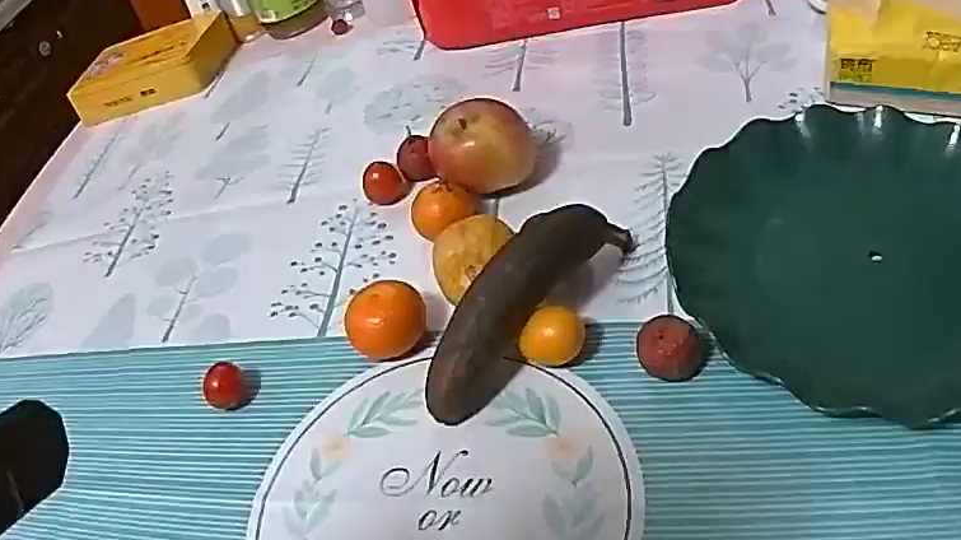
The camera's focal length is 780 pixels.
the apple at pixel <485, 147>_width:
6.7 cm
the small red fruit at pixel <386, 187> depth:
50.9 cm
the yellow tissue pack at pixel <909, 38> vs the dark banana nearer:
the dark banana
